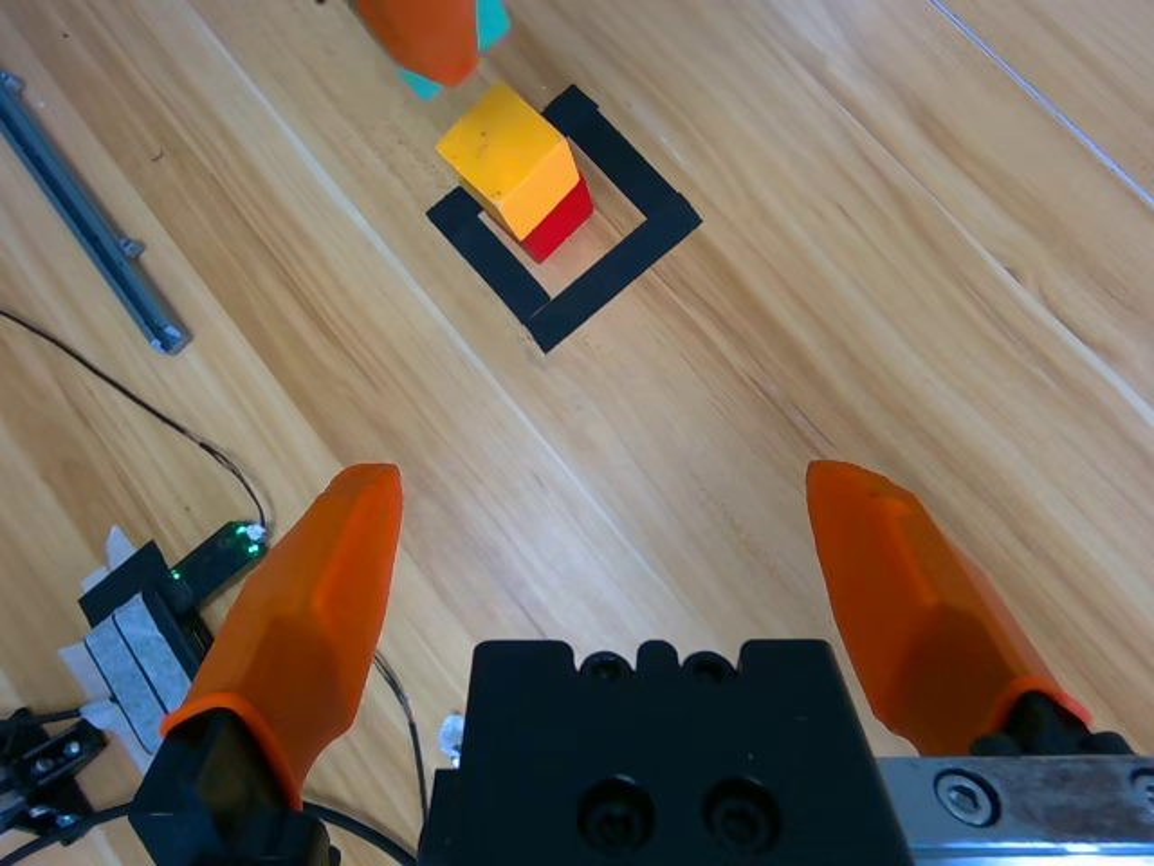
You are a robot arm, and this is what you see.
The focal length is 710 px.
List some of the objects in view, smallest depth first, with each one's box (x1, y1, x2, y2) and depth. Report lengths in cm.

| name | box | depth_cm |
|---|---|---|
| yellow cube | [436, 83, 579, 240] | 28.6 |
| red cube | [519, 177, 593, 263] | 33.8 |
| black square tape outline | [427, 85, 701, 352] | 35.4 |
| black electronic device | [79, 521, 267, 678] | 36.3 |
| metal rail | [0, 70, 191, 354] | 38.4 |

